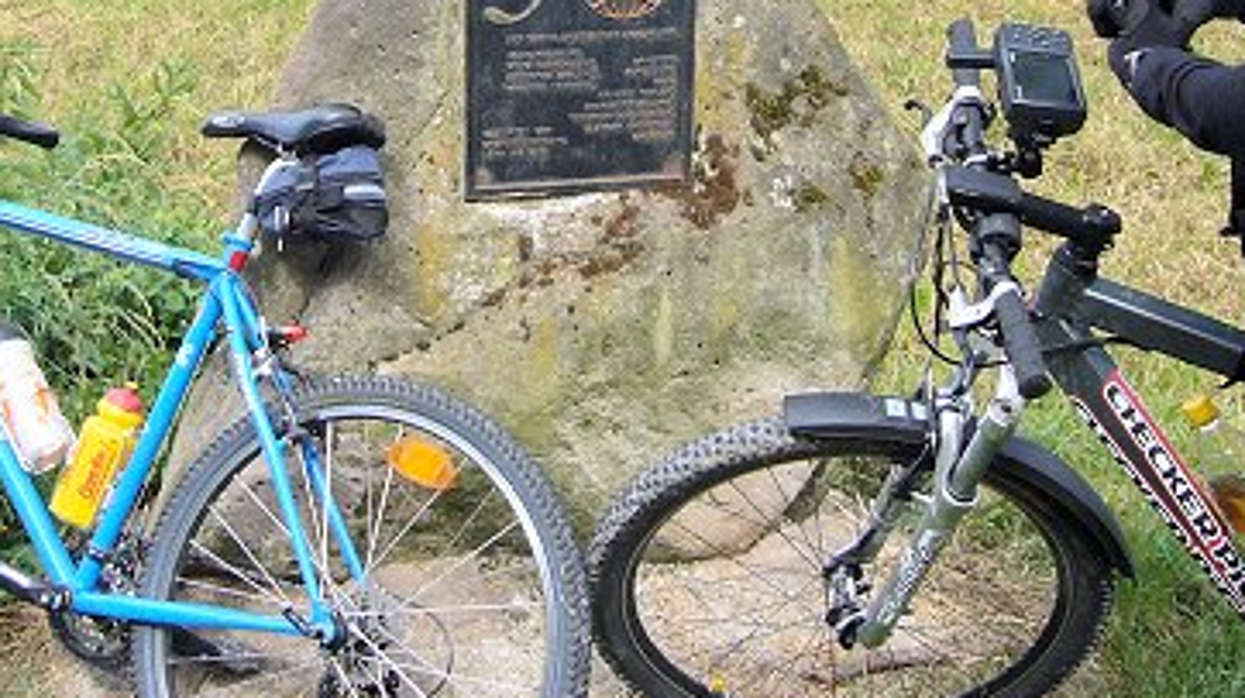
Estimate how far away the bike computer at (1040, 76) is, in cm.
321.3
